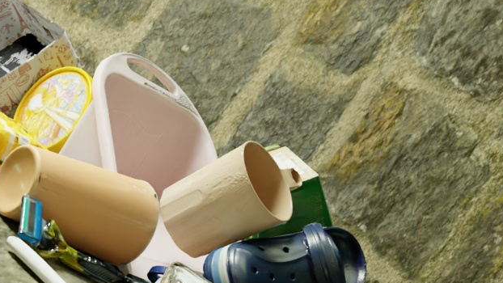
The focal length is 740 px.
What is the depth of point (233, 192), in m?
0.700
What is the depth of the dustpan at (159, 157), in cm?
78.5
